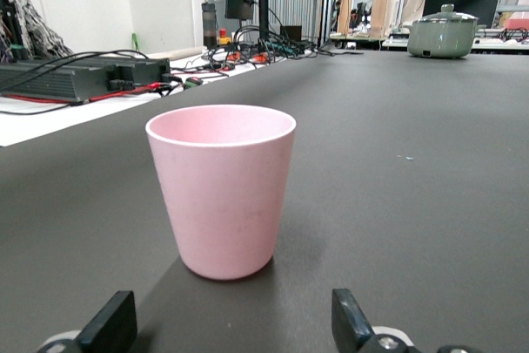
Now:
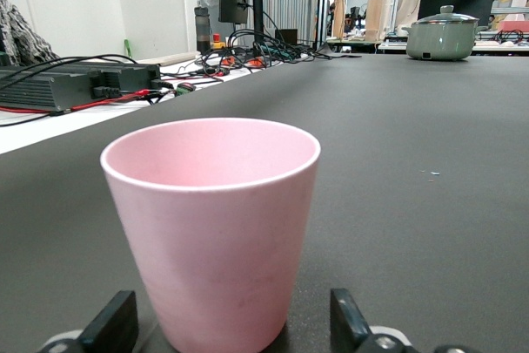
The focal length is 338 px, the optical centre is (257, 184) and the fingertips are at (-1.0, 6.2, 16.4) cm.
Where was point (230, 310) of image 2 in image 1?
[230, 235]
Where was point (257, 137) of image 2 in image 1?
[254, 120]
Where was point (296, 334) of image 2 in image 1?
[280, 264]
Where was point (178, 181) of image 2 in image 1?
[198, 141]
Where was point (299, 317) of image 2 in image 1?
[283, 254]
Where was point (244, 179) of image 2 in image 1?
[241, 141]
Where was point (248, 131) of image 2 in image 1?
[248, 116]
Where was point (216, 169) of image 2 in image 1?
[222, 137]
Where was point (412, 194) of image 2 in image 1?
[387, 174]
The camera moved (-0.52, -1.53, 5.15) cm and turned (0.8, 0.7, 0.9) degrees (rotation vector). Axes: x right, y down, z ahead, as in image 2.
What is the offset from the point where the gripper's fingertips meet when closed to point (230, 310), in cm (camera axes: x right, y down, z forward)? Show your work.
Same point in image 1: (230, 235)
Lens distortion: small
Without the rotation = (230, 235) rotated by (-0.8, -0.7, -0.9) degrees = (227, 240)
Disparity in y = 240 - 310 = -70 px
Pixels from centre = 240 - 184 = 56 px
Depth = (focal length * move down - pixels from centre * move ahead) / disparity = (338 * (-1.53) - 56 * 5.15) / (-70) = (-517.14 - 288.4) / (-70) = -805.54 / (-70) = 11.5 cm
Right of the camera = (x - centre x) * depth / focal length = (230 - 257) * 11.5 / 338 = -0.9 cm
Down from the camera = (y - centre y) * depth / focal length = (310 - 184) * 11.5 / 338 = 4.3 cm
From the fingertips = (right, down, depth) - fingertips = (-0.9, 4.3, 11.5) - (-1.0, 6.2, 16.4) = (0.1, -1.9, -4.9) cm
Between the fingers? no
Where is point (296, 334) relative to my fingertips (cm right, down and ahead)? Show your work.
Same point in image 1: (280, 264)
Lens distortion: small
Without the rotation = (280, 264) rotated by (-0.8, -0.7, -0.9) degrees = (277, 269)
Disparity in y = 269 - 334 = -65 px
Pixels from centre = 269 - 184 = 85 px
Depth = (focal length * move down - pixels from centre * move ahead) / disparity = (338 * (-1.53) - 85 * 5.15) / (-65) = (-517.14 - 437.75) / (-65) = -954.89 / (-65) = 14.7 cm
Right of the camera = (x - centre x) * depth / focal length = (296 - 257) * 14.7 / 338 = 1.7 cm
Down from the camera = (y - centre y) * depth / focal length = (334 - 184) * 14.7 / 338 = 6.5 cm
From the fingertips = (right, down, depth) - fingertips = (1.7, 6.5, 14.7) - (-1.0, 6.2, 16.4) = (2.7, 0.3, -1.7) cm
Between the fingers? maybe
